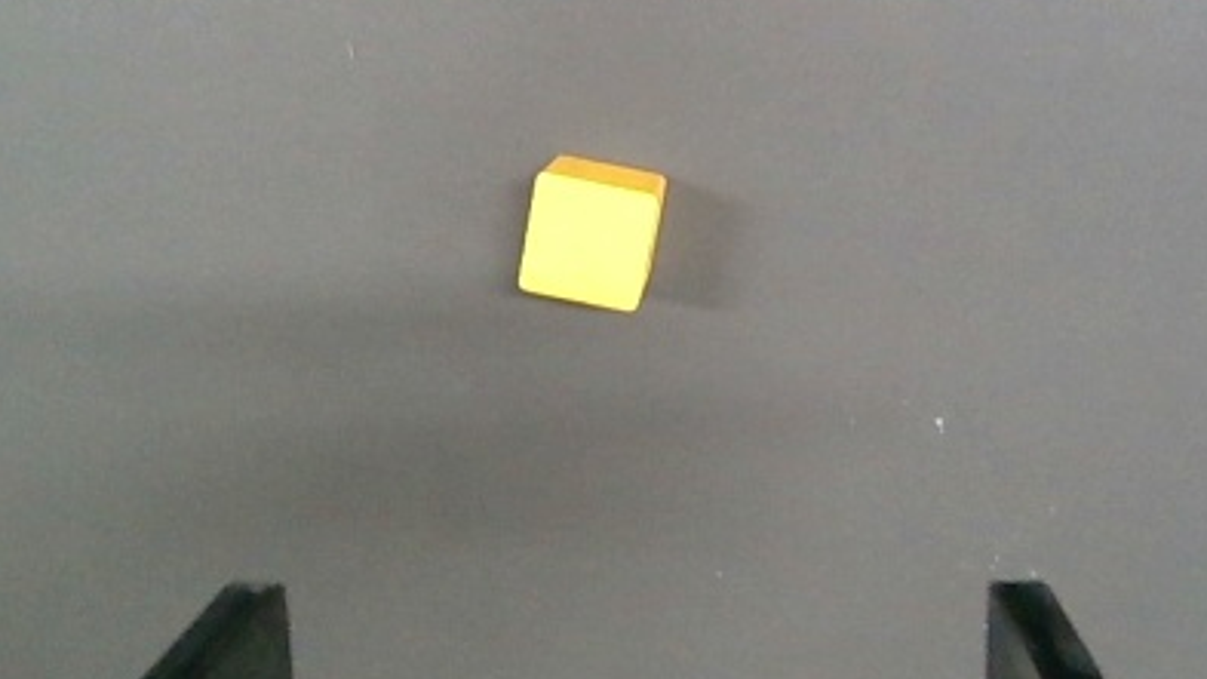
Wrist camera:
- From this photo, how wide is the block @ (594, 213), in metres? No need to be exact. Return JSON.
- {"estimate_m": 0.05}
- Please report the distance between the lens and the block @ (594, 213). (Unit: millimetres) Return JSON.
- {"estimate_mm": 479}
